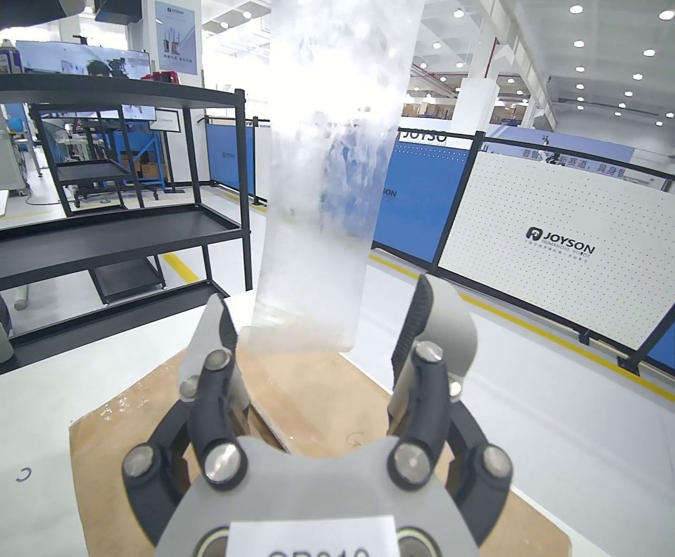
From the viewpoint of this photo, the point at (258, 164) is 3.47 m away.
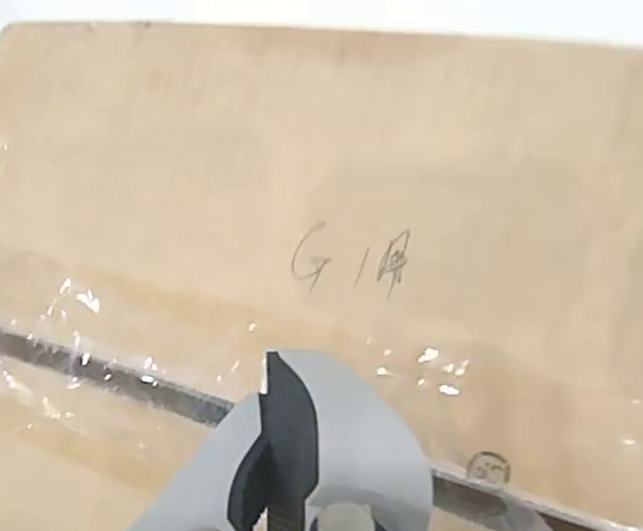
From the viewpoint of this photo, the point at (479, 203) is 0.15 m away.
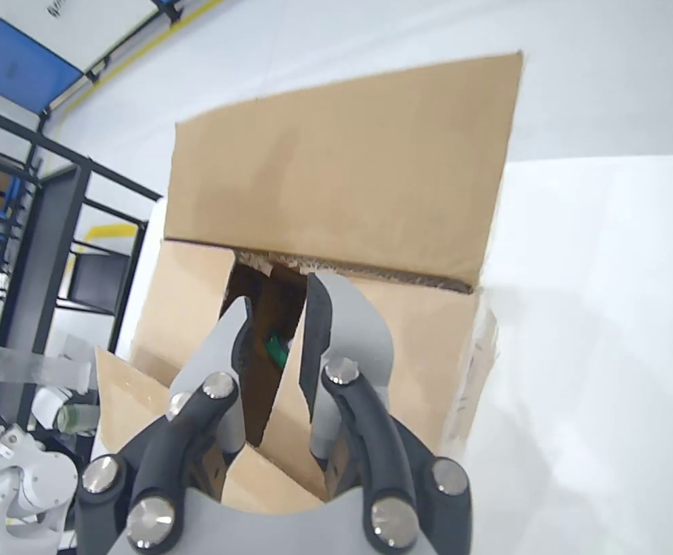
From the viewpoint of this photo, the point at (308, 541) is 0.06 m away.
